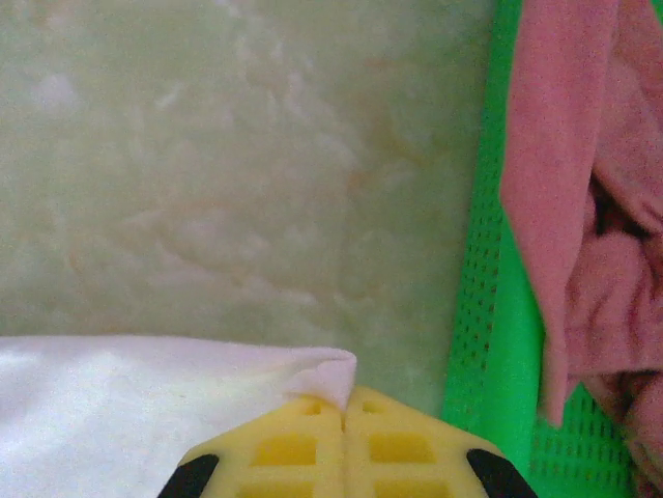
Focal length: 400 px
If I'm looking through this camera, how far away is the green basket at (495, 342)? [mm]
117mm.
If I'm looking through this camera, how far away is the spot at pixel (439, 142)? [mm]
231mm.
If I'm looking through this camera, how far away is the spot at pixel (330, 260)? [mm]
205mm.
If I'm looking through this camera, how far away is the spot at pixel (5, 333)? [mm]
167mm.
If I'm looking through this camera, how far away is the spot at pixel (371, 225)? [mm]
213mm.
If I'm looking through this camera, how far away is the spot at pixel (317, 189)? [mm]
209mm.
